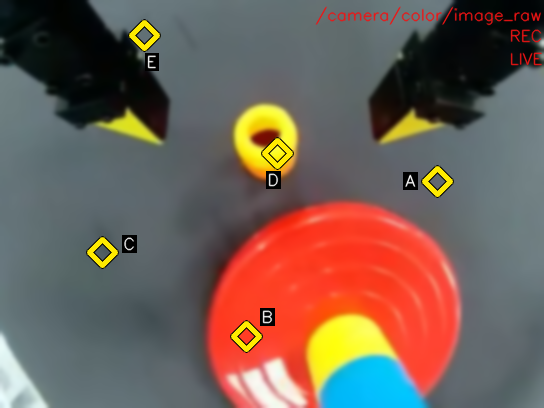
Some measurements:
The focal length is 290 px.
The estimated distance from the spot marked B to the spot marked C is 118 millimetres.
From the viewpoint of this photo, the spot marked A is 170 millimetres away.
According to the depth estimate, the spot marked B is 151 millimetres from the camera.
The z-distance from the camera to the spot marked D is 122 millimetres.
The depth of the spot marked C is 175 millimetres.
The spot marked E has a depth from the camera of 173 millimetres.
